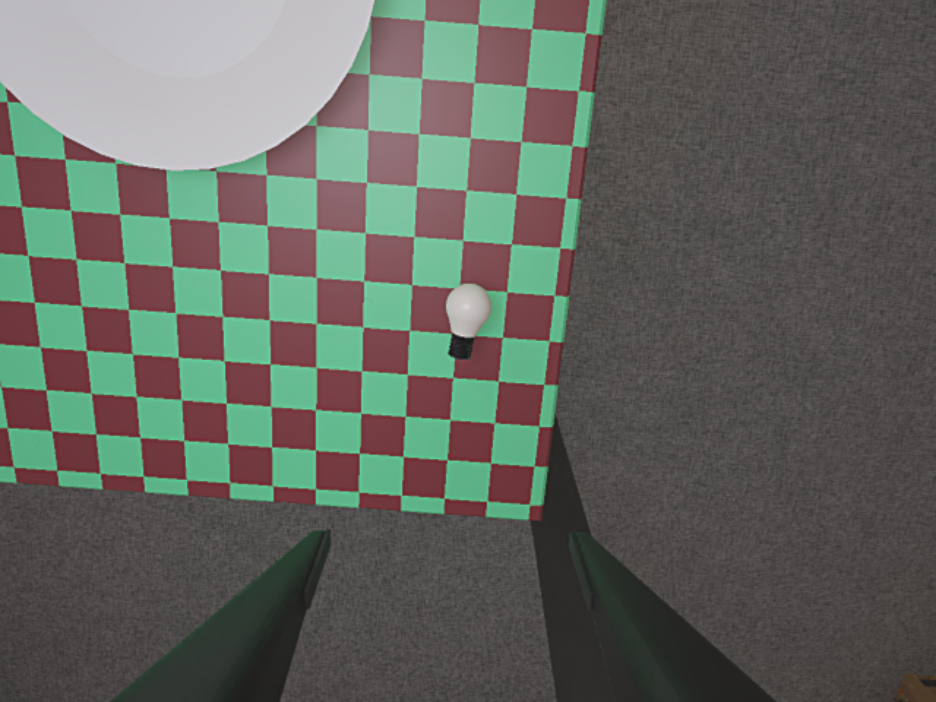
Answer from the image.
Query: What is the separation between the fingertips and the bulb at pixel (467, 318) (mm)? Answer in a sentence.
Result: The distance from the fingertips to the bulb at pixel (467, 318) is 183 mm.
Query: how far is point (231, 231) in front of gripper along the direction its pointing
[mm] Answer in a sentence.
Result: Along the tool axis, point (231, 231) sits beyond the tool tip by 209 mm.
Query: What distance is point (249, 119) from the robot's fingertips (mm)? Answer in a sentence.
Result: The separation between the fingertips and point (249, 119) measures 251 mm.
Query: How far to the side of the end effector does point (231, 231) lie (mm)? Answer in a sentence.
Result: The sideways correction needed to align the end effector with point (231, 231) is 125 mm to the left.
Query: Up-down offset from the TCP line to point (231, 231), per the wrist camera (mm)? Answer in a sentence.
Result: Aligning the fingers with point (231, 231), as seen in the wrist camera, takes a vertical move of 66 mm up.
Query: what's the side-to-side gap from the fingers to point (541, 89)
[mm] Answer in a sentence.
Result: The left-right offset of point (541, 89) with respect to the end effector is 47 mm to the right.
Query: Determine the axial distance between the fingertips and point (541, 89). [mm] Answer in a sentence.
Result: Ignoring sideways offset, point (541, 89) is ahead of the fingertips along the approach axis by 201 mm.
